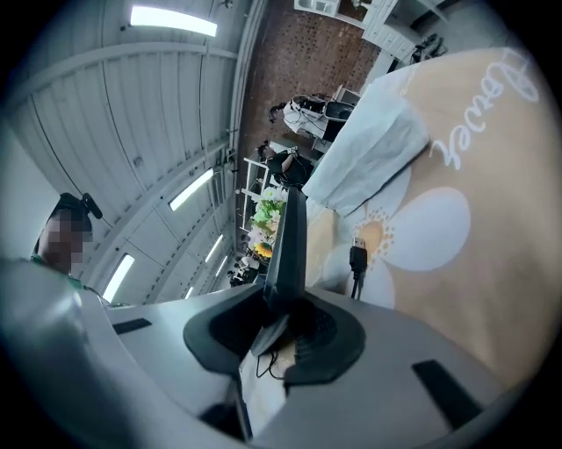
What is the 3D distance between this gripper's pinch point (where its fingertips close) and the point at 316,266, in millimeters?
144

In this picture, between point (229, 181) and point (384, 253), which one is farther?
point (229, 181)

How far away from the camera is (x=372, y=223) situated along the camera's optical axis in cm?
13.2

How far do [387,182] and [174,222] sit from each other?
11.300 feet

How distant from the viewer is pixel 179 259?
9.500 feet

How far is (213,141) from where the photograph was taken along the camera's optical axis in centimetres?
265.1

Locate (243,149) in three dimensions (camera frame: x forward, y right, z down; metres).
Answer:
(3.203, -0.908, -1.832)

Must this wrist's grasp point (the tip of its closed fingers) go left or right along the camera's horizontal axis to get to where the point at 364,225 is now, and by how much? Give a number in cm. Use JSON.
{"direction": "right", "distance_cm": 11.2}

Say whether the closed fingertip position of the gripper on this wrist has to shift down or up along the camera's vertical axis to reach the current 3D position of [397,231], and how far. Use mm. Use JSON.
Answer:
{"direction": "up", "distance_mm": 42}

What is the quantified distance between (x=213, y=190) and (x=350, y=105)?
11.604 feet

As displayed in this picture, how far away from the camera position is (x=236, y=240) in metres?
5.50

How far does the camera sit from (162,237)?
7.553 feet

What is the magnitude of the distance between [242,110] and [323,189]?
11.178 feet

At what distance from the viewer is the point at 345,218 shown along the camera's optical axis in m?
0.19

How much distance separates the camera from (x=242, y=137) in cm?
294.9

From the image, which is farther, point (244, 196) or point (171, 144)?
point (244, 196)

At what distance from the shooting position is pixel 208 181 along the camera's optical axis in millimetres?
2981

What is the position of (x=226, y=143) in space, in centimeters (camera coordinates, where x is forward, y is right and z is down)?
(284.1, -125.9, -183.4)

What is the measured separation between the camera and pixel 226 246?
540.6 cm

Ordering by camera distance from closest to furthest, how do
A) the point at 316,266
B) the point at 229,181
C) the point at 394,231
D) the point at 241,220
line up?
1. the point at 394,231
2. the point at 316,266
3. the point at 229,181
4. the point at 241,220

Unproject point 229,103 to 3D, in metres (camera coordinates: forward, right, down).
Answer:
(2.353, -1.108, -2.653)

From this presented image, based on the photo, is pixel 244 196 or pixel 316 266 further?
pixel 244 196

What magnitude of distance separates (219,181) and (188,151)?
129.7 cm

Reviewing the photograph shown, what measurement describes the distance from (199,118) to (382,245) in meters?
3.04

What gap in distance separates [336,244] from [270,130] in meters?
3.21

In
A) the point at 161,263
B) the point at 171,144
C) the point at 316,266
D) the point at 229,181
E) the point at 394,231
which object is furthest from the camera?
the point at 229,181

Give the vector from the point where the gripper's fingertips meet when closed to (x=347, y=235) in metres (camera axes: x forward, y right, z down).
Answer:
(0.066, 0.103, -0.030)
